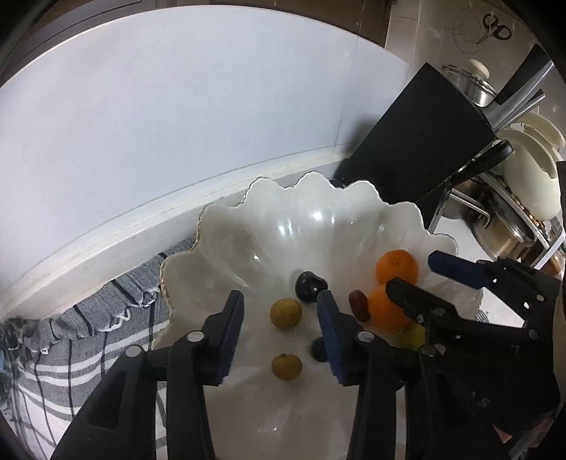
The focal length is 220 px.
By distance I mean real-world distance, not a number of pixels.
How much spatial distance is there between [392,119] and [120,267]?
1.149 feet

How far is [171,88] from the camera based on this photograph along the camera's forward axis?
132mm

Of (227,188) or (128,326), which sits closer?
(128,326)

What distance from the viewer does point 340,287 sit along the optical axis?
0.212m

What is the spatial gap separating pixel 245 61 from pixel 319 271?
8.83 inches

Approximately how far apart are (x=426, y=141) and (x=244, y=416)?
0.970ft

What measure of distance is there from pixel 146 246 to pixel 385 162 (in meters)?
0.296

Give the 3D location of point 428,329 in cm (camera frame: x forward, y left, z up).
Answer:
(8.8, -7.8, -4.6)

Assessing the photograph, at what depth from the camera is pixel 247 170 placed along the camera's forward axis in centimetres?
25.2

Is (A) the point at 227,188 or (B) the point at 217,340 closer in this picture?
(B) the point at 217,340

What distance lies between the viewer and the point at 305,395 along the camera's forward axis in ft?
0.464

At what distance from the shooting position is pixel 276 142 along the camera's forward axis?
24.8 centimetres

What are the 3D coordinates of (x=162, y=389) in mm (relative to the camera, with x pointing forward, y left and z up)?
(134, 102, -128)

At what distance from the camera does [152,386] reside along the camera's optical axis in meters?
0.061

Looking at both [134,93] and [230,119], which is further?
[230,119]

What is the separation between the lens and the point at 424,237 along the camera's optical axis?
8.21 inches

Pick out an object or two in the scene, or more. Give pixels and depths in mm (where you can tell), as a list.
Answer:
- black knife block (417,141): 188 mm
- striped grey cloth (87,336)
- small yellow-green fruit (285,312): 169 mm
- dark plum (309,286): 186 mm
- white scalloped bowl (318,213): 235 mm
- white jug (530,184)

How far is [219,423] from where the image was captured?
0.089 metres
